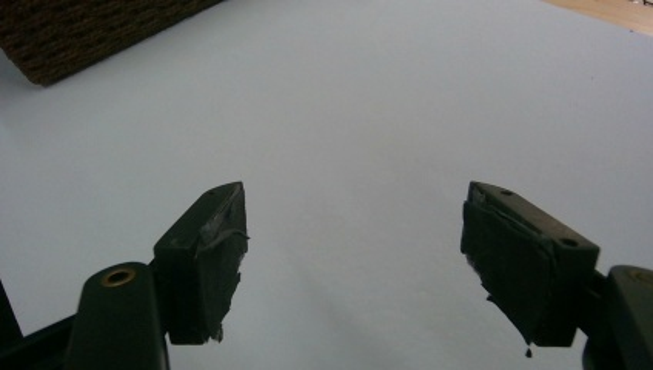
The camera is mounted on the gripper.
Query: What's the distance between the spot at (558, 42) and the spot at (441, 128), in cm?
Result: 16.1 cm
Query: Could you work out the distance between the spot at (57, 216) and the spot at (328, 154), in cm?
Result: 19.1 cm
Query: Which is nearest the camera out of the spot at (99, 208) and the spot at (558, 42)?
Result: the spot at (99, 208)
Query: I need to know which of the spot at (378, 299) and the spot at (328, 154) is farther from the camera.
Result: the spot at (328, 154)
